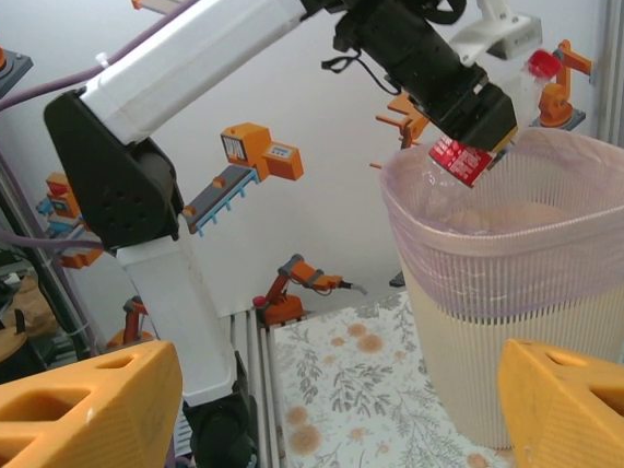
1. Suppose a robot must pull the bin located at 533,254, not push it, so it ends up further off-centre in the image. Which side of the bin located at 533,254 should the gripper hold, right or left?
Right.
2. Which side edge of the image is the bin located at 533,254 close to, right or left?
Right.
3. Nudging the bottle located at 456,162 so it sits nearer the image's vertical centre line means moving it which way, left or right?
Left.
